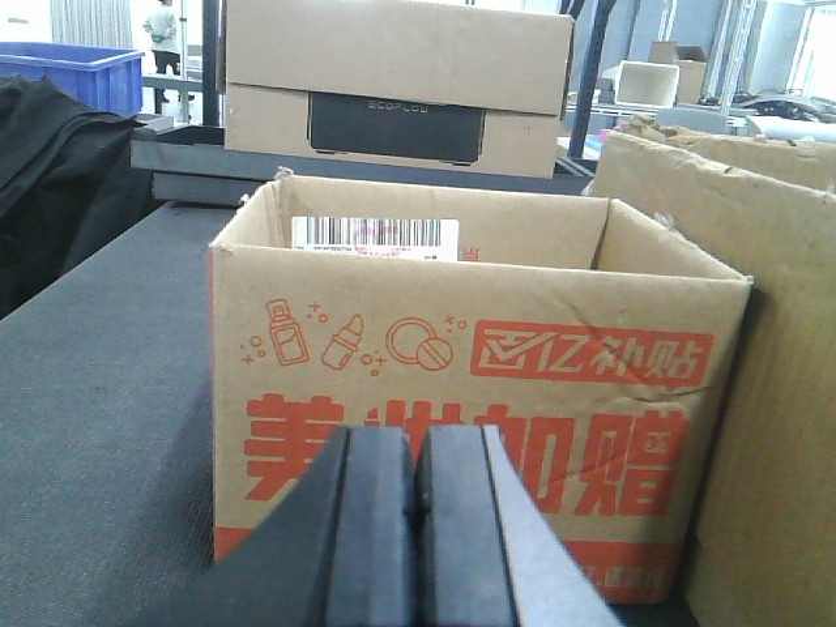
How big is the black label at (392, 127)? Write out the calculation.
Real size: about 24.4 cm
Edge pixels: (309, 120), (480, 136)
Size in pixels = sqrt((480 - 309)^2 + (136 - 120)^2) = 172 px
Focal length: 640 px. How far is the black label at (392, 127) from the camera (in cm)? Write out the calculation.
Distance = focal length * real size / size in pixels = 640 * 24.4 / 172 = 90.8 cm
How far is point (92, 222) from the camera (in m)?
0.991
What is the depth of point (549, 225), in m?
0.378
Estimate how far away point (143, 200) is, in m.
0.994
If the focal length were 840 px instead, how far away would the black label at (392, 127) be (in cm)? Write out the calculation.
Distance = focal length * real size / size in pixels = 840 * 24.4 / 172 = 119.2 cm
